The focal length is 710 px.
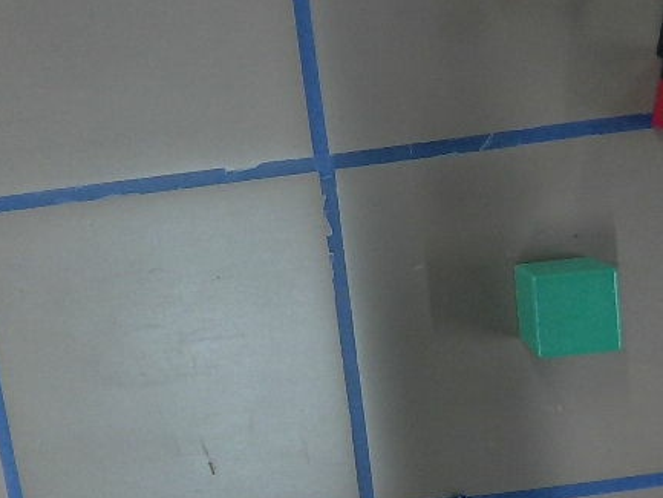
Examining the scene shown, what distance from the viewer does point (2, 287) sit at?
0.469 metres

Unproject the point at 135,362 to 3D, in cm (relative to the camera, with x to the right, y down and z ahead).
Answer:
(-13.1, 7.6, 47.4)

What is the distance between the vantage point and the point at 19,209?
46.2cm

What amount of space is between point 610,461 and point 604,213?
16.8 centimetres

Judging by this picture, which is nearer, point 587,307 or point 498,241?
point 587,307

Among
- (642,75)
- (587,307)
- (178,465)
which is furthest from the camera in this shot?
(178,465)

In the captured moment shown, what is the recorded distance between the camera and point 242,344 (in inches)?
18.50

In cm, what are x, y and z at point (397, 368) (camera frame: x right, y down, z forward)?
(4.4, 7.9, 46.9)

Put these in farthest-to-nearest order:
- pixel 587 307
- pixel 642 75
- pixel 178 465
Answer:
1. pixel 178 465
2. pixel 642 75
3. pixel 587 307

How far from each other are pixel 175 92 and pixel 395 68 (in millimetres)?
139

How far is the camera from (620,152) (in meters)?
0.445

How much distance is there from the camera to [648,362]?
46.3 cm

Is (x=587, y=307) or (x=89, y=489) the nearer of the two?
(x=587, y=307)

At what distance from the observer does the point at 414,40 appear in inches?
17.33

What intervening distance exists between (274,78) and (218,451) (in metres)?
0.250

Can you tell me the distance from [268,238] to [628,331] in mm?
243

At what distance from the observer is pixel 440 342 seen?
465 mm

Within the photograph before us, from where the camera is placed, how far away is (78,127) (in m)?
0.454

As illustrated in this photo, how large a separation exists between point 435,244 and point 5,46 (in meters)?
0.298

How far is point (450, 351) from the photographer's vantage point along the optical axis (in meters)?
0.466

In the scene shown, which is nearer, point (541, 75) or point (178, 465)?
point (541, 75)

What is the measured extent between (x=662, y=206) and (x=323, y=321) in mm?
229

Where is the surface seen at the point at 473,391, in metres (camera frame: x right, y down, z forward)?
(0.095, 0.095, 0.469)
